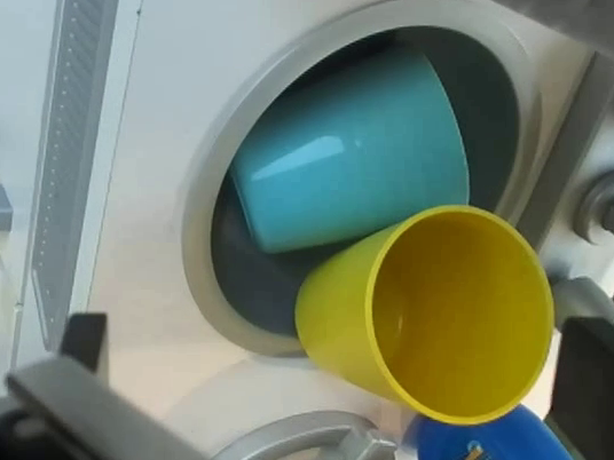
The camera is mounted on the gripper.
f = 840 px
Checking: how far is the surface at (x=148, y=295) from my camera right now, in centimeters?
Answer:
Approximately 31.3 cm.
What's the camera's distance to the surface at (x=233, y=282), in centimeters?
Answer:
Approximately 34.3 cm.
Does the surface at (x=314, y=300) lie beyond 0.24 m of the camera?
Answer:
Yep.
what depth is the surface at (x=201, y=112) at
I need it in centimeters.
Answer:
Approximately 27.9 cm.
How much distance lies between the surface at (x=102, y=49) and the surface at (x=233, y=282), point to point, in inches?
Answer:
Approximately 4.5 in.
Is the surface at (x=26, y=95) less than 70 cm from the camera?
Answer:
Yep.
